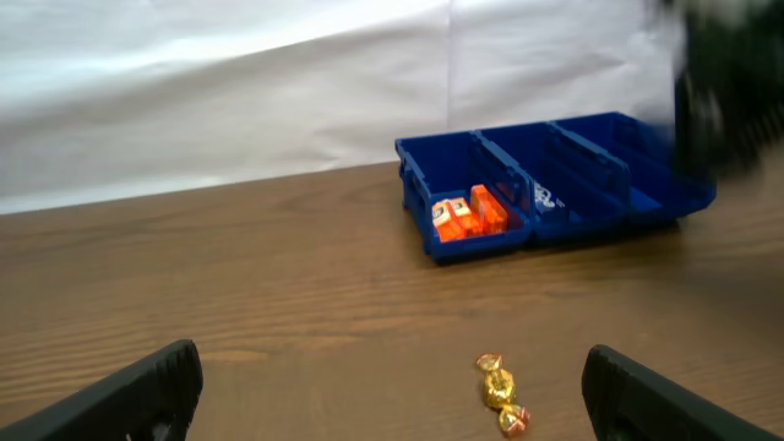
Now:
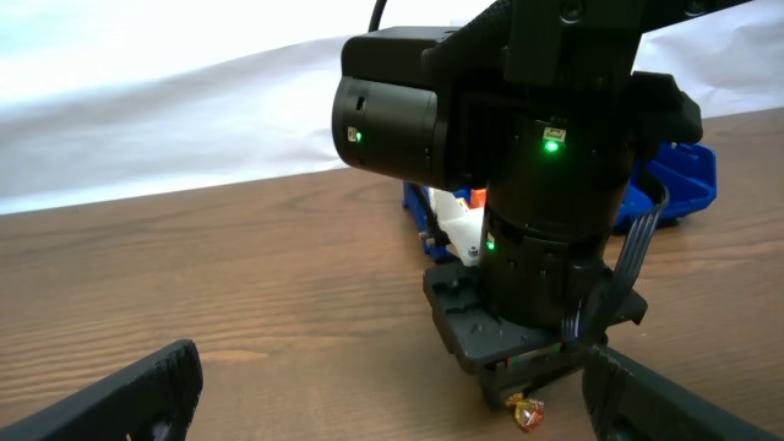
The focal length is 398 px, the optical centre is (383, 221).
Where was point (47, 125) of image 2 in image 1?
[47, 125]
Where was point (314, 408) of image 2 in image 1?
[314, 408]
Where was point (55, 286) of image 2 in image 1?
[55, 285]
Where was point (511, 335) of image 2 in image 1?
moved
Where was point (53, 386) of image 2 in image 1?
[52, 386]
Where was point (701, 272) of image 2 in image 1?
[701, 273]
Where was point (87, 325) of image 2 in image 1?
[87, 325]
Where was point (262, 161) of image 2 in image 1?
[262, 161]
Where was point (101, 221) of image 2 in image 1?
[100, 221]
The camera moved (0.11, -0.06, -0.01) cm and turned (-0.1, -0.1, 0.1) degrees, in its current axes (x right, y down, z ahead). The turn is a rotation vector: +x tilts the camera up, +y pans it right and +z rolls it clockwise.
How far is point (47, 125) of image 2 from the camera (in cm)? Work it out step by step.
Match in image 1: (47, 125)
Lens distortion: small
With the camera's turn undone = (47, 125) rotated by (0.1, 0.1, -0.1) degrees = (48, 125)
Parallax in x = 48 - 47 = 1 px, too small to triangulate
Depth ≈ 52.1 cm
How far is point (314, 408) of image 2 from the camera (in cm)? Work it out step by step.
Match in image 1: (314, 408)
Lens distortion: small
With the camera's turn undone = (314, 408) rotated by (0.1, 0.1, -0.1) degrees = (315, 407)
Parallax in x = 315 - 314 = 1 px, too small to triangulate
Depth ≈ 27.5 cm
